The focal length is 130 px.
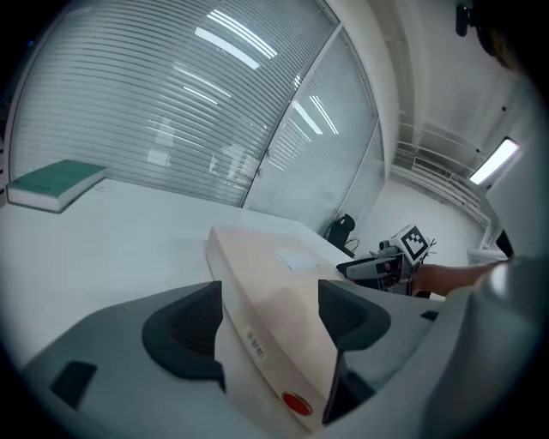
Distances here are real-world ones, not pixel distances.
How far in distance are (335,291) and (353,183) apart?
5.086 feet

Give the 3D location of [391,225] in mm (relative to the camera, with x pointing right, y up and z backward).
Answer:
(2654, -151, -2357)

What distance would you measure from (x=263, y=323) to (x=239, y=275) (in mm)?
57

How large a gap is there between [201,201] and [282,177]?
16.75 inches

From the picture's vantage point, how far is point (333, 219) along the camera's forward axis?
1.380 meters

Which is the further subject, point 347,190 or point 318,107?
point 347,190

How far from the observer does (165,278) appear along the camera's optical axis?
5.42 inches

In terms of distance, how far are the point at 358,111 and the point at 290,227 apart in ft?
3.796

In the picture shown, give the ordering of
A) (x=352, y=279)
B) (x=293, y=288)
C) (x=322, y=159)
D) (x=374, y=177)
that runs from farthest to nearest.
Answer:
(x=374, y=177) > (x=322, y=159) > (x=352, y=279) > (x=293, y=288)

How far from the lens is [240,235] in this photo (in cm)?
22.0

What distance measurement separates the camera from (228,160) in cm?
47.7

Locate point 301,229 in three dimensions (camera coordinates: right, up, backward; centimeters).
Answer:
(16.1, -6.1, -76.5)

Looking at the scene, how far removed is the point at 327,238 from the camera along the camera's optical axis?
139.5 centimetres

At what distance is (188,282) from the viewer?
0.152 metres

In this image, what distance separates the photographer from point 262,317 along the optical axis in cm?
9.7

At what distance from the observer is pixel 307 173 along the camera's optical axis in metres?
0.779

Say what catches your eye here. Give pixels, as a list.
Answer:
- round red sticker (295, 403)
- small printed strip (251, 340)

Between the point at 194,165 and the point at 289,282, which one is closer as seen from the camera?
the point at 289,282
